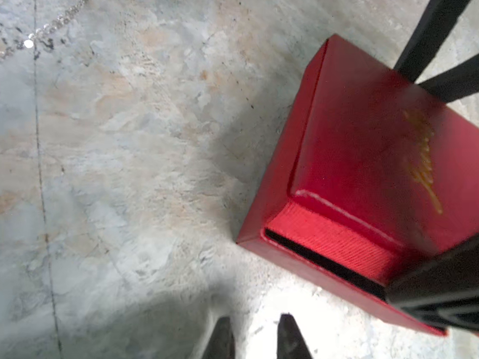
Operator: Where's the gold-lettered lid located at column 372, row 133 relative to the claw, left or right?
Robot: Right
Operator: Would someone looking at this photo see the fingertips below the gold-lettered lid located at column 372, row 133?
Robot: Yes
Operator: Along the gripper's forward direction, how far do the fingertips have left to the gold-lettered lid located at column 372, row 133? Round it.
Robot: ~4 cm
